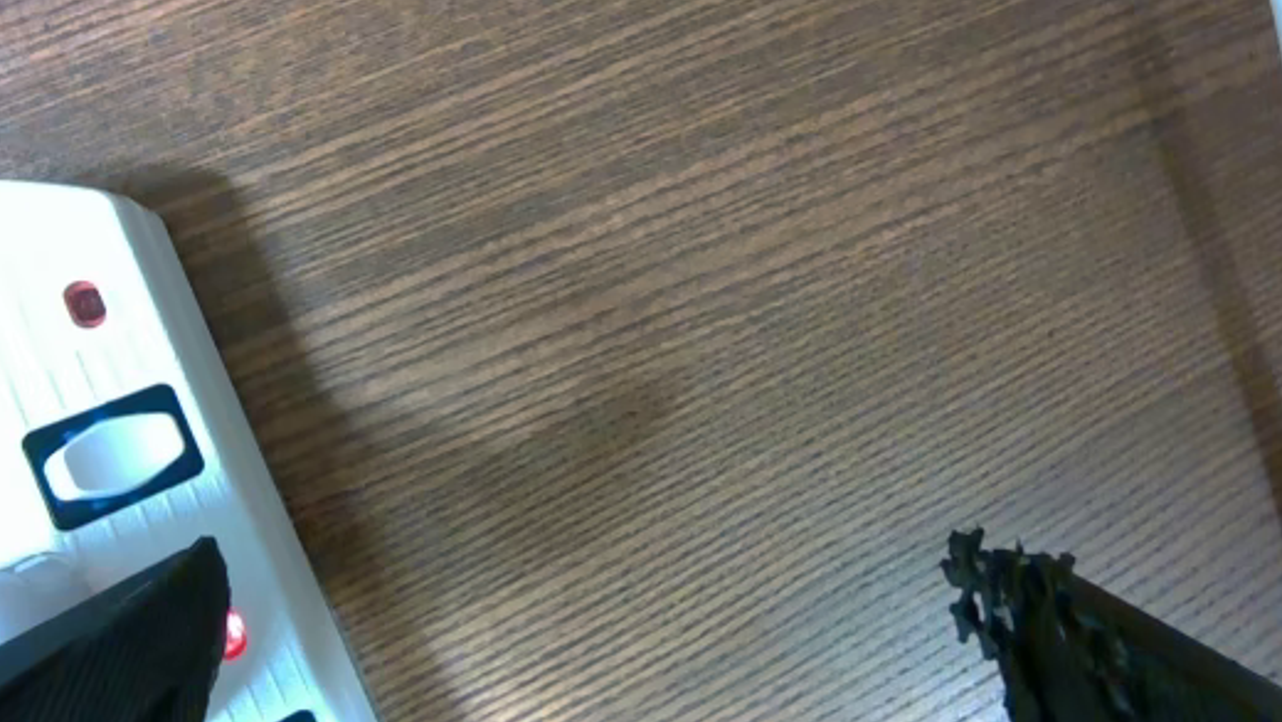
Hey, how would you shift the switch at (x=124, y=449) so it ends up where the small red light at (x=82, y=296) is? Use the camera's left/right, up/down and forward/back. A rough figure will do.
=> Left 1 centimeter, up 2 centimeters, forward 0 centimeters
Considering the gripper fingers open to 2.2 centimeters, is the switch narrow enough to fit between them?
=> Yes
